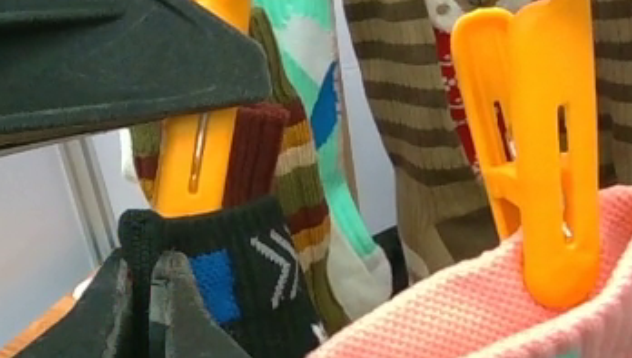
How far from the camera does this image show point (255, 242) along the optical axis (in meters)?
0.17

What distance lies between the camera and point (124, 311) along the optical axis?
0.11m

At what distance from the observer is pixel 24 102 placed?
148 mm

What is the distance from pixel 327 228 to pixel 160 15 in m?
0.24

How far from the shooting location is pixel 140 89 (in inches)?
6.21

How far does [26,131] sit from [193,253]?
0.140 ft

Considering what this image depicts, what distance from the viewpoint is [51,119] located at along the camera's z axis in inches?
5.82

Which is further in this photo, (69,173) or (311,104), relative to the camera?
(69,173)

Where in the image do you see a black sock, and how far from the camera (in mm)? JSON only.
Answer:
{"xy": [244, 268], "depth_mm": 167}

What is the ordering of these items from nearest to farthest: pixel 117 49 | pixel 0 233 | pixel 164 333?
pixel 164 333 → pixel 117 49 → pixel 0 233

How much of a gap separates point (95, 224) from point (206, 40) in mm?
814

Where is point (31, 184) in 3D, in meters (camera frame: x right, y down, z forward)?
(-0.326, 0.006, 0.857)

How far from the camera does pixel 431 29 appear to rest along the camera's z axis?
39.4 cm

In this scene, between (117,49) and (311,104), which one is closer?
(117,49)

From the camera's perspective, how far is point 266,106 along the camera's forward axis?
178 millimetres

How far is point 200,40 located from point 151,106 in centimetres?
1.8

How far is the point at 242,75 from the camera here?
16.5cm

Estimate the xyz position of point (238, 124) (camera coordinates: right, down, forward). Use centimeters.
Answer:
(-1.7, -1.2, 17.1)
